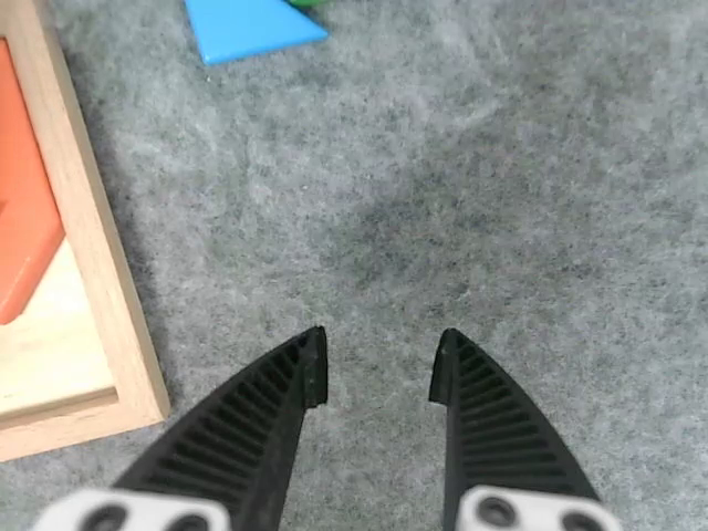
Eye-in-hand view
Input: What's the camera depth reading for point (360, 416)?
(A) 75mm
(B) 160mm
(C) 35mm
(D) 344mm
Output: (B) 160mm
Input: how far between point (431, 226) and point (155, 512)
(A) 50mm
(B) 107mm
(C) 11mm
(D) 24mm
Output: (B) 107mm
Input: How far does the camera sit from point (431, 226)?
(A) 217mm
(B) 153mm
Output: (B) 153mm
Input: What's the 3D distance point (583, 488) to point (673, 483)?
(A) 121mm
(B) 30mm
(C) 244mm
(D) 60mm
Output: (A) 121mm
